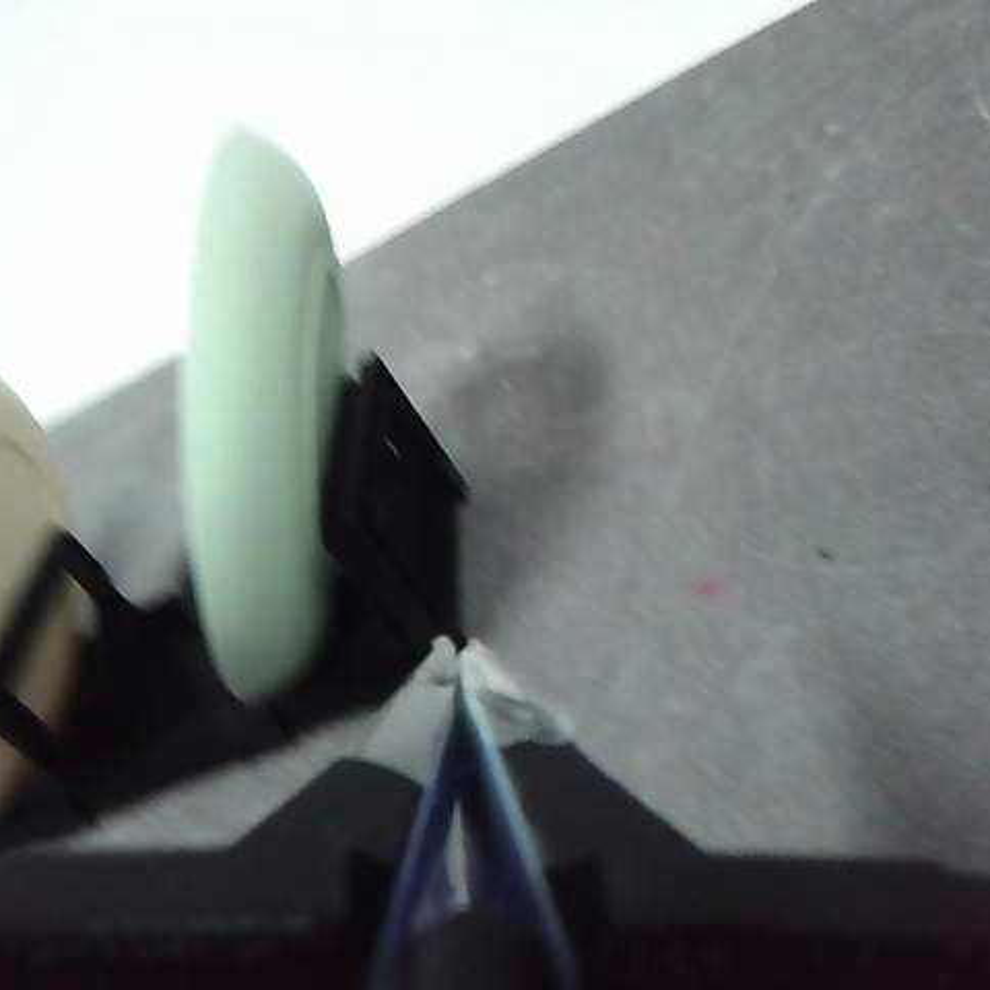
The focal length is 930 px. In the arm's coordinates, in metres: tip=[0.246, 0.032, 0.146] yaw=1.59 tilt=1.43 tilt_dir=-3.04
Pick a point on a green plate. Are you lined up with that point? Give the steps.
Green plate: at (260, 413)
Where the gripper would land if it went straight down: below the image
Error right in the image: about -0.059 m
Error up in the image: about 0.131 m
Image right, in the arm's axes = (cos(yaw), sin(yaw)) = (cos(1.59), sin(1.59)) = (-0.019, 1.000)
Image up, in the arm's axes = (-sin(yaw), cos(yaw)) = (-1.000, -0.019)
Move = error right * image right + error up * image up = -0.059 * (-0.019, 1.000) + 0.131 * (-1.000, -0.019) = (-0.130, -0.061) m
Goal = tip + move = (0.246, 0.032) + (-0.130, -0.061) = (0.116, -0.029) m
Distance to move = sqrt((-0.130)^2 + (-0.061)^2) = 0.144 m
Lined up (within 0.02 m)? 0.144 >= 0.02, so no
